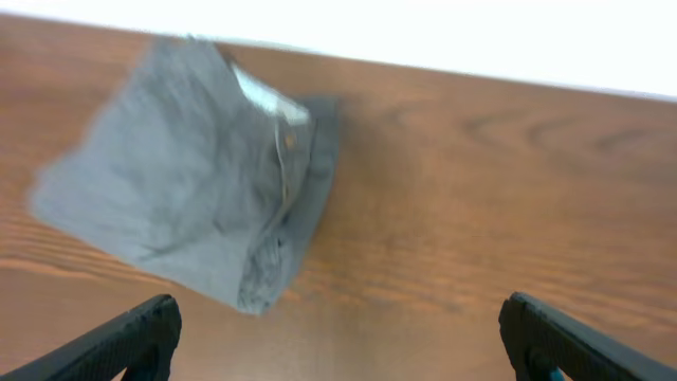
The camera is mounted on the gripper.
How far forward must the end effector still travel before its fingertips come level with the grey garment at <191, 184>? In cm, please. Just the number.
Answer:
26.4
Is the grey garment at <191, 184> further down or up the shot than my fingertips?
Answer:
up
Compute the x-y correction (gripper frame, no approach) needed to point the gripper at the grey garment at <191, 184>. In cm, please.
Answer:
left 16.1, down 8.4
